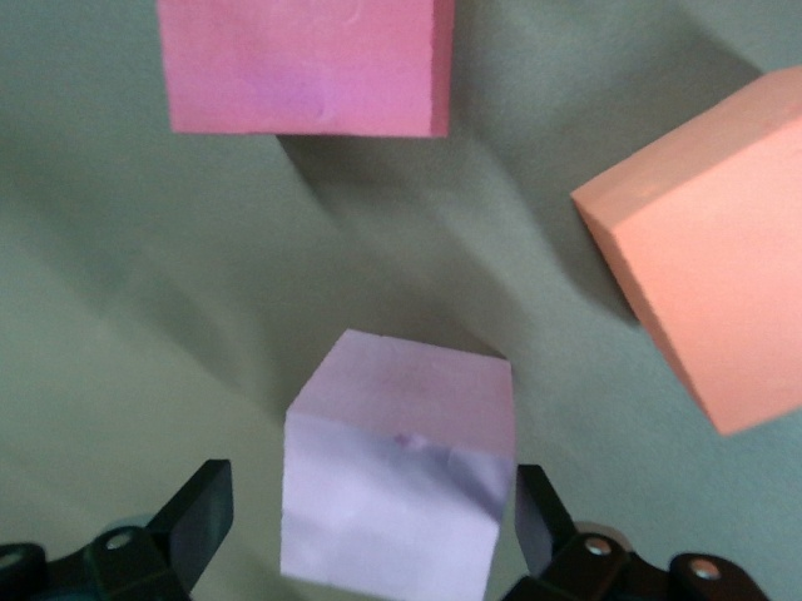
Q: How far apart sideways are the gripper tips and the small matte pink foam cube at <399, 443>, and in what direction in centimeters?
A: 0.9 cm to the right.
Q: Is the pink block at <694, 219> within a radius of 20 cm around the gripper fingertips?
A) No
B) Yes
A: B
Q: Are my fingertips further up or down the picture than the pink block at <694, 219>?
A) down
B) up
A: A
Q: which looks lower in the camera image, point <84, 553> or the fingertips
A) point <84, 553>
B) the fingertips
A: A
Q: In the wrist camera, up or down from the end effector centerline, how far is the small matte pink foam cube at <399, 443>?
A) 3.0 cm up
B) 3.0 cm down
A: A
